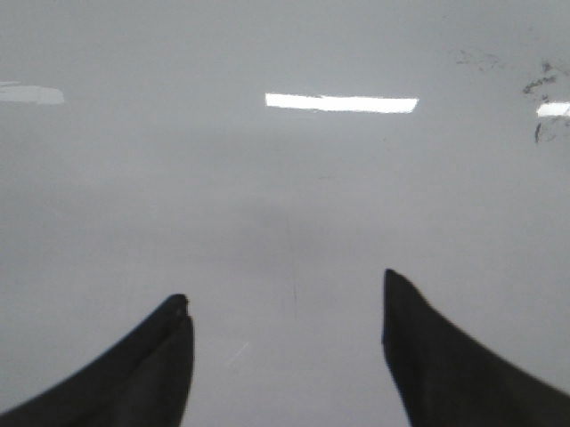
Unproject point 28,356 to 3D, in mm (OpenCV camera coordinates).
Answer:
(-206, 121, 349)

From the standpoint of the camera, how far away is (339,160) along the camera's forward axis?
32.3 centimetres

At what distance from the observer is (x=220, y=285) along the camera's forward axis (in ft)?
1.095

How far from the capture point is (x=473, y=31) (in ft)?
1.035

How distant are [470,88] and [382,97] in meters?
0.063

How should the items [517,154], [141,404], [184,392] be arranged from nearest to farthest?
[141,404], [184,392], [517,154]

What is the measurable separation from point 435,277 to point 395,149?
100 millimetres

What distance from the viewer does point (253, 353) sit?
0.337m

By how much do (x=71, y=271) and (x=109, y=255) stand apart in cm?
3.4

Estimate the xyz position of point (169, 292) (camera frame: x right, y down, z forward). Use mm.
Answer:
(-92, 68, 337)

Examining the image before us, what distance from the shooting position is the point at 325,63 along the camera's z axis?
319mm

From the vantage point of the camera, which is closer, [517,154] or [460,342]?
[460,342]

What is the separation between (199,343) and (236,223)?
3.86 inches

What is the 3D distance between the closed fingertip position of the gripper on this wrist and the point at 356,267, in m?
0.216

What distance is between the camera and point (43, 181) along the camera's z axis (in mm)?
339

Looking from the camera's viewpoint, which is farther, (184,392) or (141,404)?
(184,392)

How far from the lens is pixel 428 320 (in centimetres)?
9.4

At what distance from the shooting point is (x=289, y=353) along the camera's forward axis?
1.099 ft

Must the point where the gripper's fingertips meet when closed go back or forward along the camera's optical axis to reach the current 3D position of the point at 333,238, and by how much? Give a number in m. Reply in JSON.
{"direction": "forward", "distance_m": 0.209}

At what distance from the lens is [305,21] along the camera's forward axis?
1.048 ft

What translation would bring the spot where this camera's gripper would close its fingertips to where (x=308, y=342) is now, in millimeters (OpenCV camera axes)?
(15, 73, 216)

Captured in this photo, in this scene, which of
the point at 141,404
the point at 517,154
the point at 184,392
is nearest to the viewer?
the point at 141,404

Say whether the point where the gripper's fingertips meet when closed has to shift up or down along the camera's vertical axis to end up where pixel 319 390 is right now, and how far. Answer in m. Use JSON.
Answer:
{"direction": "down", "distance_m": 0.112}

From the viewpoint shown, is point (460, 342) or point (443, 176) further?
point (443, 176)

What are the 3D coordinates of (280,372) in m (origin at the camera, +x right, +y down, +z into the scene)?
(-0.006, 0.130, 0.337)

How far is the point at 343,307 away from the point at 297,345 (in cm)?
4.6

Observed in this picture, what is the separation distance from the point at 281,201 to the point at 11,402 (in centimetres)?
26.8
